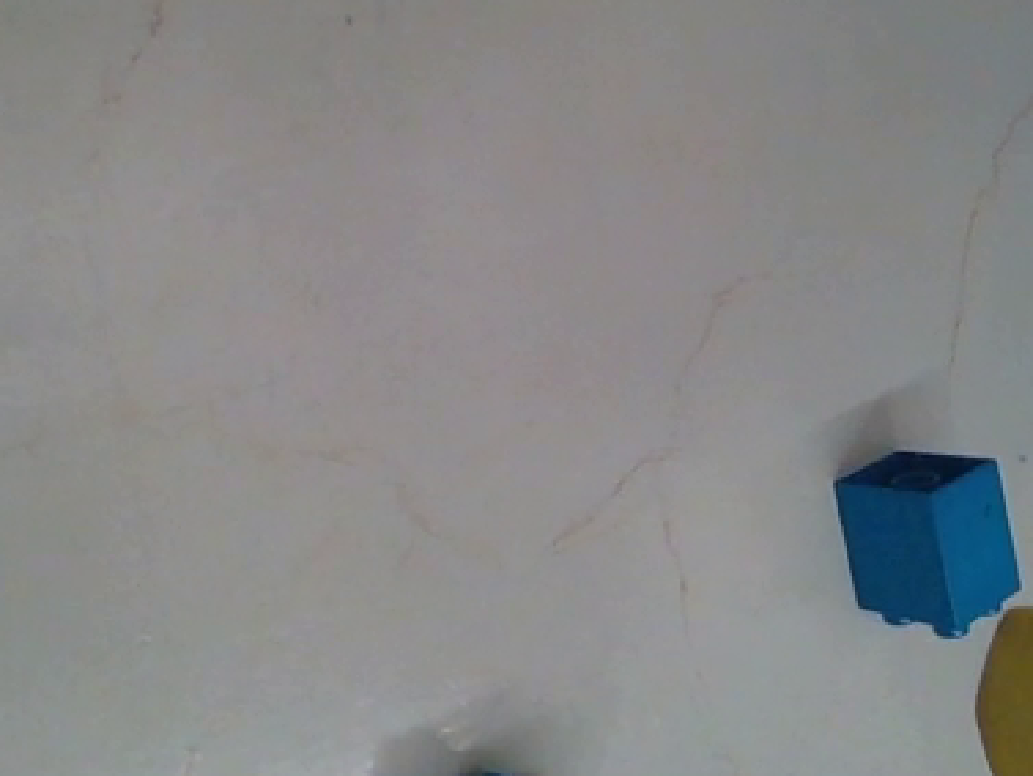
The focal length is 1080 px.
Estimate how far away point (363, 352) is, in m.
0.23
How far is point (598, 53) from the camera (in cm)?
27.6
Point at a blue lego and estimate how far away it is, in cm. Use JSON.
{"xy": [924, 516], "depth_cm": 28.6}
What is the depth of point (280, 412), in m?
0.23
